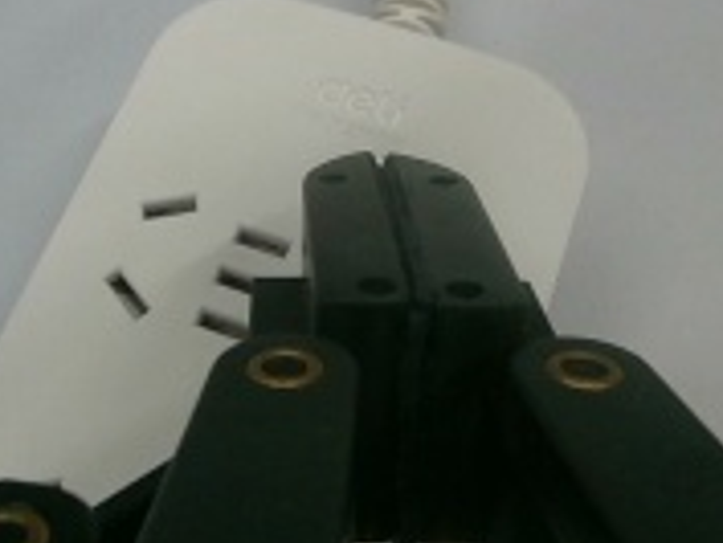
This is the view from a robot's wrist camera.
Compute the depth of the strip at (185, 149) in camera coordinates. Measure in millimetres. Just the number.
128
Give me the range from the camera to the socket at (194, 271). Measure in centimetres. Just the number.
12.1
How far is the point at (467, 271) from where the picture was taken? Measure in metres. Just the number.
0.086
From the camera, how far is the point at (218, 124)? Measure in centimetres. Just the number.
12.9
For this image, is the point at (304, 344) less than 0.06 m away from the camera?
nope
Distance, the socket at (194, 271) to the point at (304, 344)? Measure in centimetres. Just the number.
4.6
